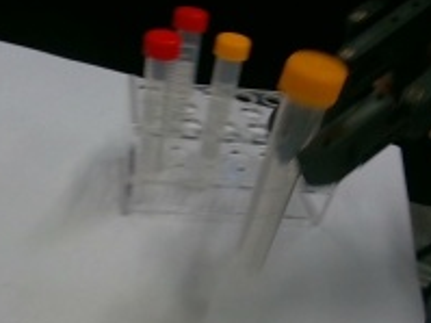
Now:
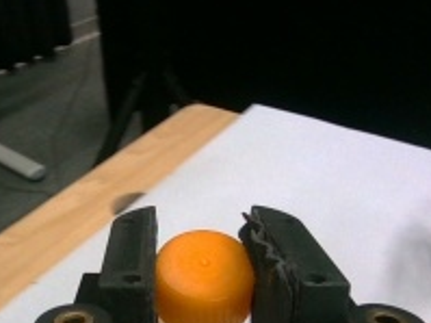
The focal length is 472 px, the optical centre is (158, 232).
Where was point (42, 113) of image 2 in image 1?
out of view
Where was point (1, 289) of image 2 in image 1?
out of view
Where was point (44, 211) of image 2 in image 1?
out of view
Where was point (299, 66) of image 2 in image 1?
[69, 21]
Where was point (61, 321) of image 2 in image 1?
on the gripper
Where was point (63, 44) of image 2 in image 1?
out of view
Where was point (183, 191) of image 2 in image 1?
out of view
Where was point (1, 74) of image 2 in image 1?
out of view
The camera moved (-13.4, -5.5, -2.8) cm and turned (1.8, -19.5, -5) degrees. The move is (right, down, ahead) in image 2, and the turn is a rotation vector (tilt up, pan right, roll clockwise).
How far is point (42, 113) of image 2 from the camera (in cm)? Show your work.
Same point in image 1: out of view, so can't triangulate
Depth ≈ 202.4 cm
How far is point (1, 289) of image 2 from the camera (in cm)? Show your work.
Same point in image 1: out of view, so can't triangulate
Depth ≈ 41.7 cm
